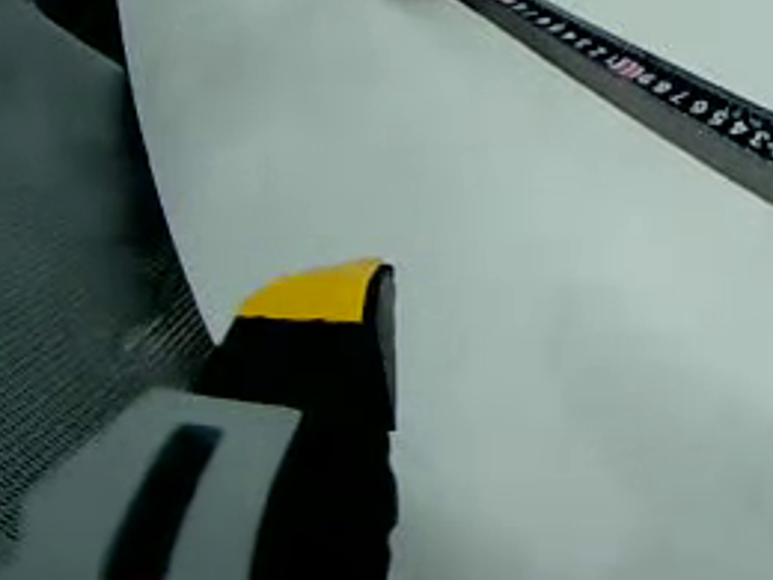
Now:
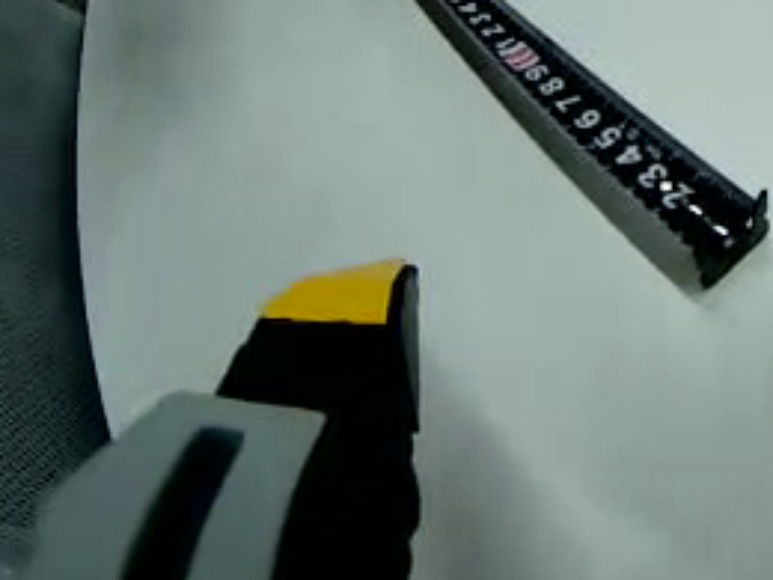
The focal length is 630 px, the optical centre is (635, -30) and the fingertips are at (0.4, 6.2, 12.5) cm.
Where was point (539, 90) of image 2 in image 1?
[654, 91]
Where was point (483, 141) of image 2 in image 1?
[594, 144]
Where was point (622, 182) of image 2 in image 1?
[740, 145]
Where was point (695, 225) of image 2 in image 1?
out of view
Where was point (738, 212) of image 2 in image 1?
out of view
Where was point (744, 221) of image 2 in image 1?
out of view
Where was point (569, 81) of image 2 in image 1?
[675, 83]
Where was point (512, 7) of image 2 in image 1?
[608, 32]
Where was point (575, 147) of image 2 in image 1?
[693, 128]
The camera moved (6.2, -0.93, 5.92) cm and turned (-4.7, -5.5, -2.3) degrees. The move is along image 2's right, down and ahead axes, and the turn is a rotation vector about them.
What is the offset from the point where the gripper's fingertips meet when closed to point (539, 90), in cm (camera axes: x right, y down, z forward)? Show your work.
In image 1: (654, 91)
Lens distortion: small
With the camera's turn undone = (654, 91) rotated by (4.7, 5.5, 2.3) degrees = (710, 41)
Disparity in x = 710 - 539 = 171 px
Pixels from centre = 710 - 635 = 75 px
Depth = (focal length * move right - pixels from centre * move ahead) / disparity = (630 * 6.2 - 75 * 5.92) / 171 = (3906 - 444) / 171 = 3462 / 171 = 20.2 cm
Right of the camera = (x - centre x) * depth / focal length = (539 - 635) * 20.2 / 630 = -3.1 cm
Down from the camera = (y - centre y) * depth / focal length = (90 - (-30)) * 20.2 / 630 = 3.8 cm
From the fingertips = (right, down, depth) - fingertips = (-3.1, 3.8, 20.2) - (0.4, 6.2, 12.5) = (-3.5, -2.4, 7.7) cm
Between the fingers? no
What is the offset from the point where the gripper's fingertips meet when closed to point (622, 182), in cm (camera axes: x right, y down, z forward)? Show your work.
In image 1: (740, 145)
Lens distortion: small
With the camera's turn undone = (740, 145) rotated by (4.7, 5.5, 2.3) degrees = (795, 99)
Disparity in x = 795 - 622 = 173 px
Pixels from centre = 795 - 635 = 160 px
Depth = (focal length * move right - pixels from centre * move ahead) / disparity = (630 * 6.2 - 160 * 5.92) / 173 = (3906 - 947.2) / 173 = 2958.8 / 173 = 17.1 cm
Right of the camera ~ -0.4 cm
Down from the camera ~ 6.0 cm
From the fingertips = (right, down, depth) - fingertips = (-0.4, 6.0, 17.1) - (0.4, 6.2, 12.5) = (-0.8, -0.2, 4.6) cm
Between the fingers? no
